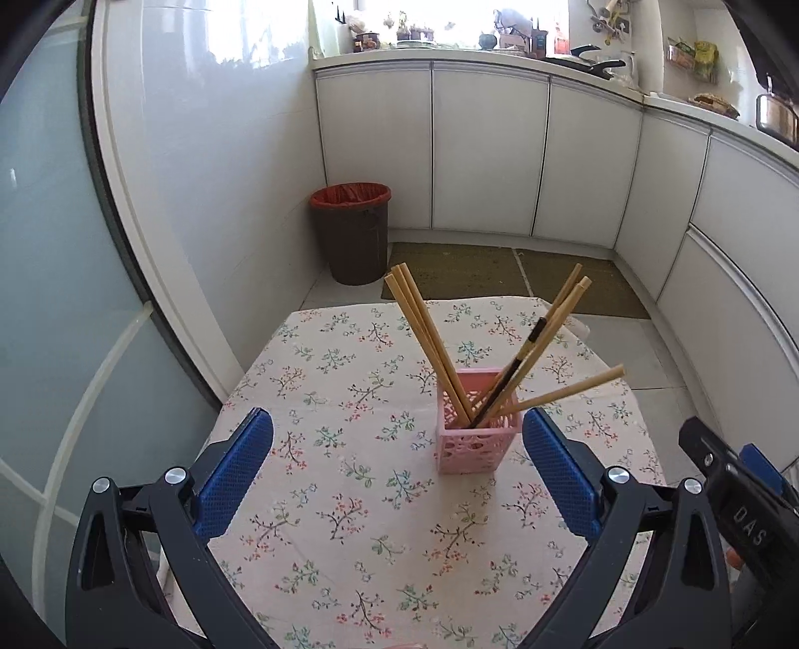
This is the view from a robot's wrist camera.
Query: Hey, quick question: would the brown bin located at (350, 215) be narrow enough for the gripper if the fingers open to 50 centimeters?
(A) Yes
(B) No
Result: A
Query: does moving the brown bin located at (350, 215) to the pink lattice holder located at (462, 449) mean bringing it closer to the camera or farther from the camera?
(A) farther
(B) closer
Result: B
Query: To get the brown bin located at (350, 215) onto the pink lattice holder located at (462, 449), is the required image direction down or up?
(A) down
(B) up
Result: A
